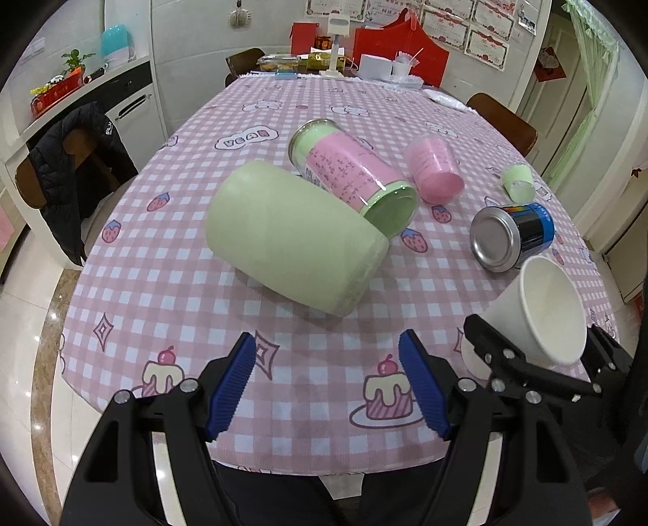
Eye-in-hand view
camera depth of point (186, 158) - 28.1 cm
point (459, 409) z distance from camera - 6.4 cm
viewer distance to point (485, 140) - 47.6 cm
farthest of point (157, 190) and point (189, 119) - Point (189, 119)
